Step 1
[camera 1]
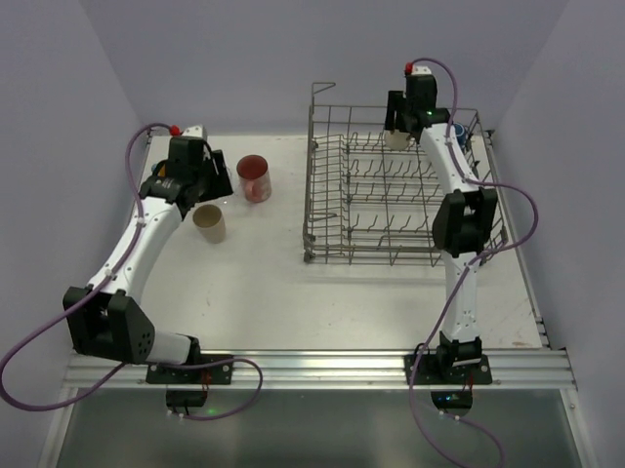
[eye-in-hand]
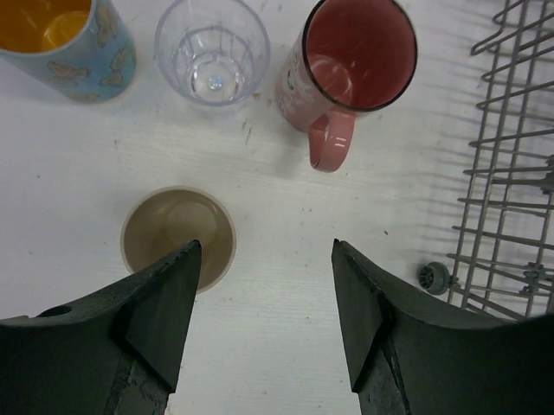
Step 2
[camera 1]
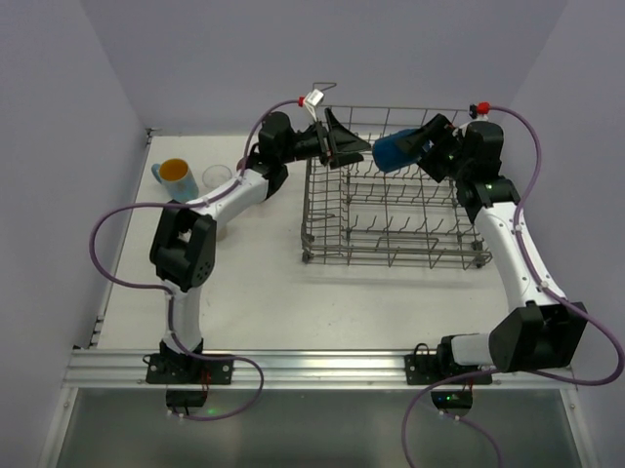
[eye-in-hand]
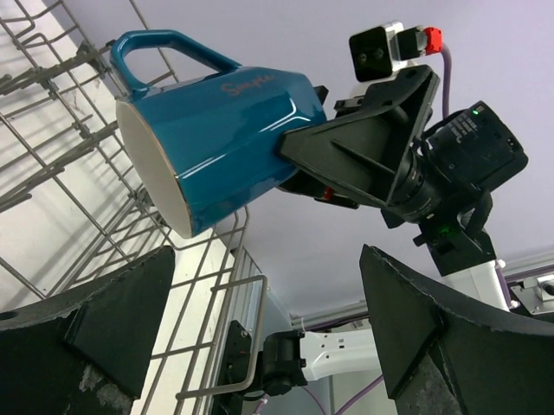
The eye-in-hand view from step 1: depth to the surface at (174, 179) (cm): 33
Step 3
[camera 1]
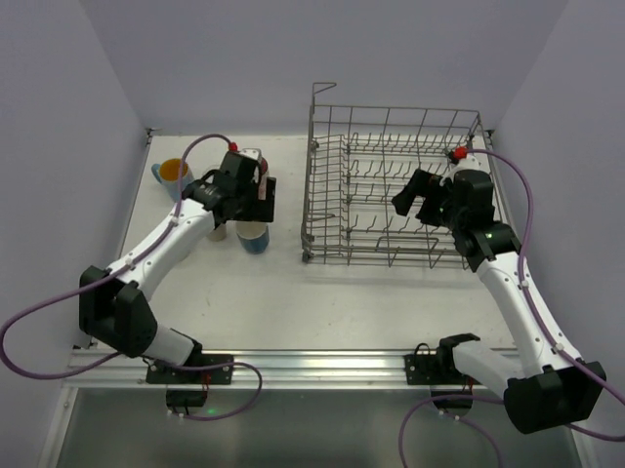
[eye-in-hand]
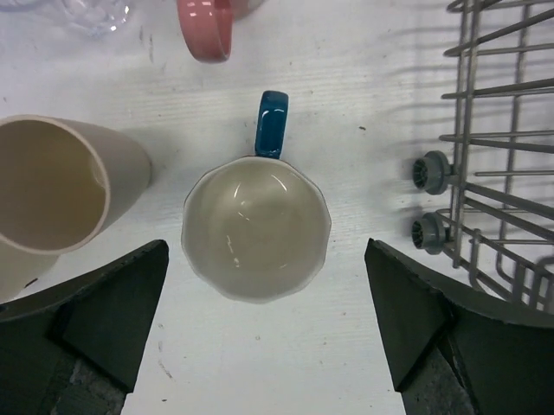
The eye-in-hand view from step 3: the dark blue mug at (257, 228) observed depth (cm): 19
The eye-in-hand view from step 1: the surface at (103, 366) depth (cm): 7
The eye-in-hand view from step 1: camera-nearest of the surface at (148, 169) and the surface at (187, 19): surface at (187, 19)
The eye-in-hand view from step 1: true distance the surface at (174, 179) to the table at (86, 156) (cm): 8
